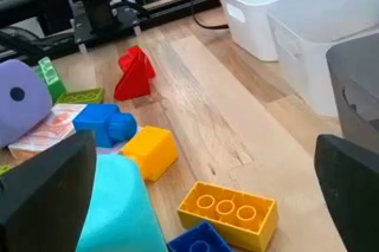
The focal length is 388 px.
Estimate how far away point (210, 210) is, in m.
0.28
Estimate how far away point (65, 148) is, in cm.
9.2
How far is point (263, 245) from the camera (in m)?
0.25
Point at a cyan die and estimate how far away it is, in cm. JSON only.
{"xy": [112, 222], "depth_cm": 20.0}
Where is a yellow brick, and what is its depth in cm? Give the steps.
Position in the image: (228, 215)
Edge pixels: (180, 203), (275, 229)
Apparent span = sqrt((275 - 180)^2 + (229 - 203)^2) = 98 px
Actual span ≈ 6.9 cm
Distance = focal length * actual span / apparent span = 388 * 6.9 / 98 = 27.3 cm
